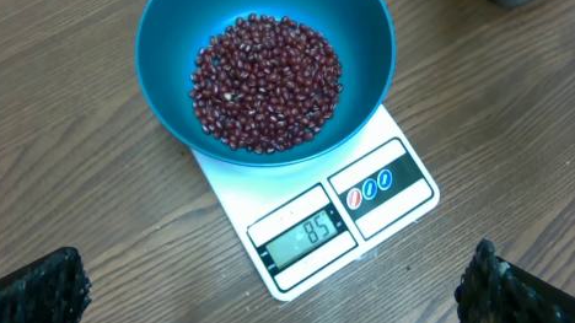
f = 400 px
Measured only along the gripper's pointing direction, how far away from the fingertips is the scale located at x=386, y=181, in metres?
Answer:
0.193
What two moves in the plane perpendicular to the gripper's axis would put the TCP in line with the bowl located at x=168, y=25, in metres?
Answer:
left: 0.081, then up: 0.013
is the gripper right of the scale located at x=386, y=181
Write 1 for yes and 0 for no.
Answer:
0
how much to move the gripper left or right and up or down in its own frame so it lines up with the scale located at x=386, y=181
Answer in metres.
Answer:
right: 0.082, then down: 0.102
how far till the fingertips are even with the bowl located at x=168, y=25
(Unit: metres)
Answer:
0.220
